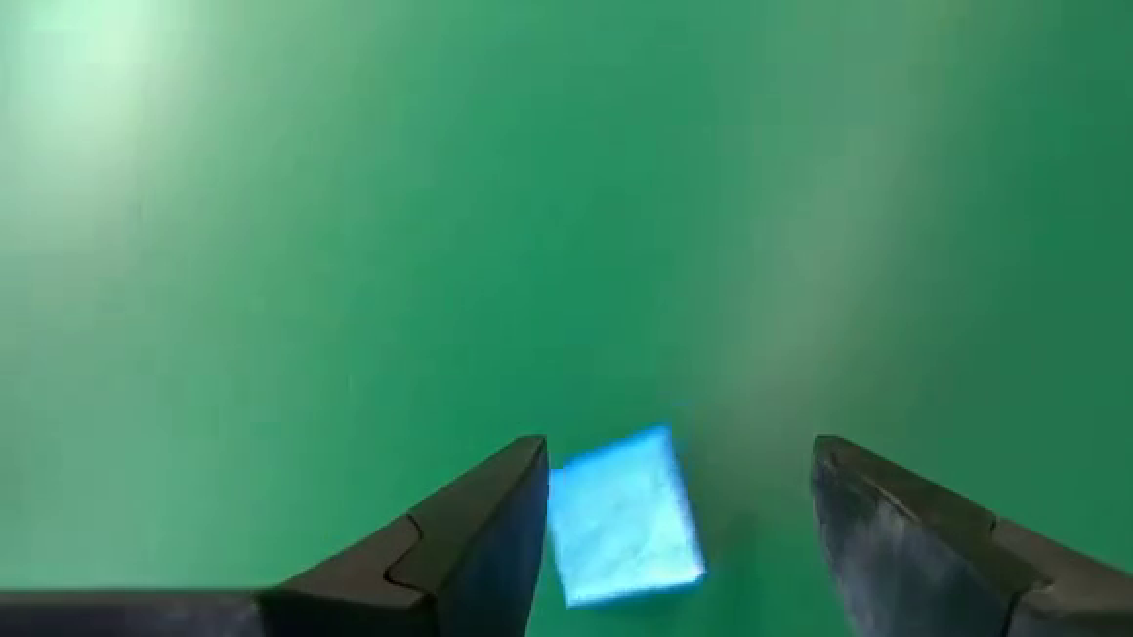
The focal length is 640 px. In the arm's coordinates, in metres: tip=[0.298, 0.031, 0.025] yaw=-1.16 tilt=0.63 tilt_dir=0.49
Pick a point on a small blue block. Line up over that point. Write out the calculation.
Small blue block: pixel (626, 516)
Where the gripper would land: (684, 480)
Offset right in the image ~ -0.013 m
Offset up in the image ~ -0.007 m
Image right, in the arm's axes = (cos(yaw), sin(yaw)) = (cos(-1.16), sin(-1.16)) = (0.399, -0.917)
Image up, in the arm's axes = (-sin(yaw), cos(yaw)) = (0.917, 0.399)
Move = offset right * image right + offset up * image up = -0.013 * (0.399, -0.917) + (-0.007) * (0.917, 0.399) = (-0.012, 0.009) m
New position = tip + move = (0.298, 0.031) + (-0.012, 0.009) = (0.286, 0.040) m
Length of the move = sqrt((-0.012)**2 + 0.009**2) = 0.015 m
Lined up to begin with (within 0.02 m)? 0.015 < 0.02, so yes
